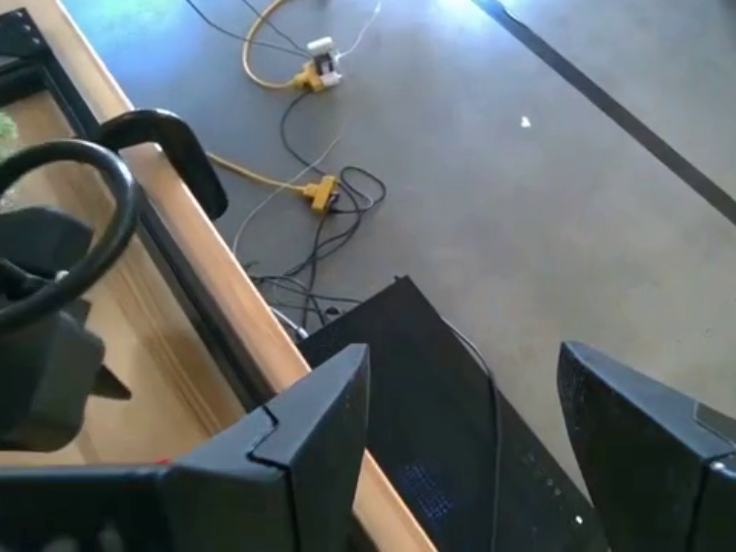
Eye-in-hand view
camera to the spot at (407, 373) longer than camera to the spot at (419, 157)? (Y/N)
N.

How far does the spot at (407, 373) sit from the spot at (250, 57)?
1.43m.

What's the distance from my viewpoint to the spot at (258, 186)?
1.49m.

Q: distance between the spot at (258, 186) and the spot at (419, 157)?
0.49m.

